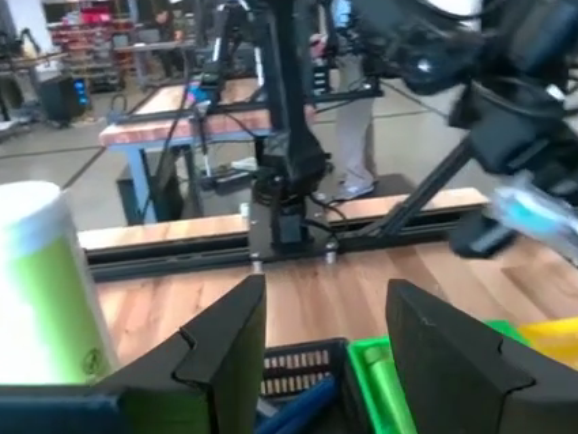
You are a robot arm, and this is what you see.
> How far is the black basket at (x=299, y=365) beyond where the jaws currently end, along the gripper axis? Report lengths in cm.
25.5 cm
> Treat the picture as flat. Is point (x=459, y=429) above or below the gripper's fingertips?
below
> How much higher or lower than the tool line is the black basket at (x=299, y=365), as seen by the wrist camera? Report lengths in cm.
21.1 cm down
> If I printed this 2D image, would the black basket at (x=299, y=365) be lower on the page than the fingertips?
yes
